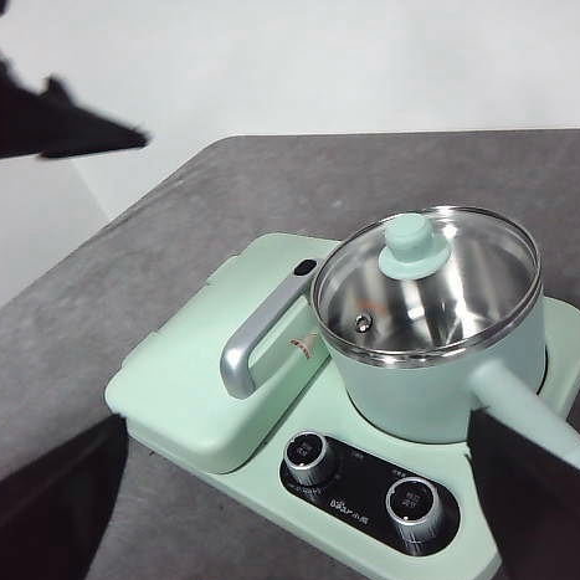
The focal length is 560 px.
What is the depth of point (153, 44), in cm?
106.7
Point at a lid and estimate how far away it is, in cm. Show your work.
Position in the image: (431, 285)
Edge pixels: (320, 321), (537, 249)
Span in pixels = √((537 − 320)² + (321 − 249)²) = 229 px
Physical span ≈ 15.1 cm
Depth = focal length × physical span ÷ span in pixels = 560 × 15.1 ÷ 229 = 36.9 cm
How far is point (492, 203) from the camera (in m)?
0.670
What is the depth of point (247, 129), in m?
1.082
